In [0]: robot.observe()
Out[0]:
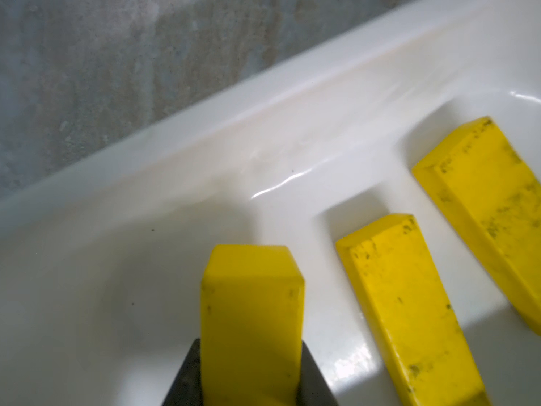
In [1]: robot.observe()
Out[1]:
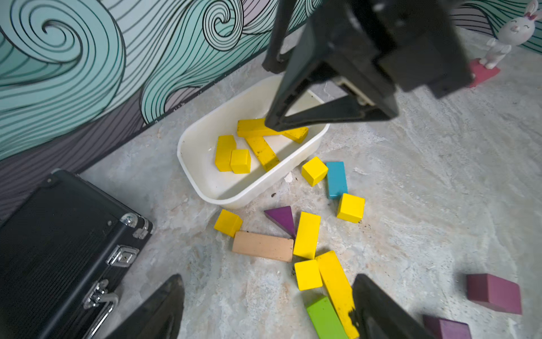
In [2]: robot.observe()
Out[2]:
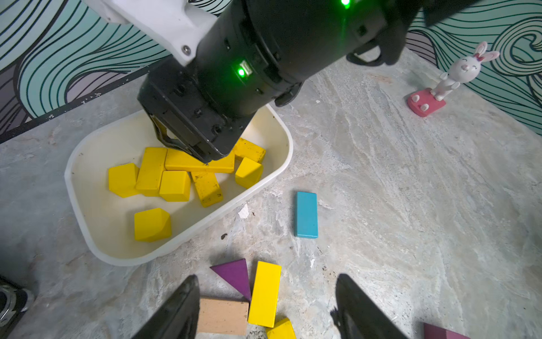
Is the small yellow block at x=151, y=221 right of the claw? no
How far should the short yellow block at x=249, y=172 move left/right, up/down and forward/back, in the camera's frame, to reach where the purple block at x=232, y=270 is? 1.5 centimeters to the left / 10.4 centimeters down / 4.7 centimeters back
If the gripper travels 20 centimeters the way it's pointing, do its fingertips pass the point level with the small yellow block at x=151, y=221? yes
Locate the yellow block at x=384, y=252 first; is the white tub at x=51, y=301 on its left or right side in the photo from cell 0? left
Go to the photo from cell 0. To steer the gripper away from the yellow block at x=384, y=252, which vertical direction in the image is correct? down
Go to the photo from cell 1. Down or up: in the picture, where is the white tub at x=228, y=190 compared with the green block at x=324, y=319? up
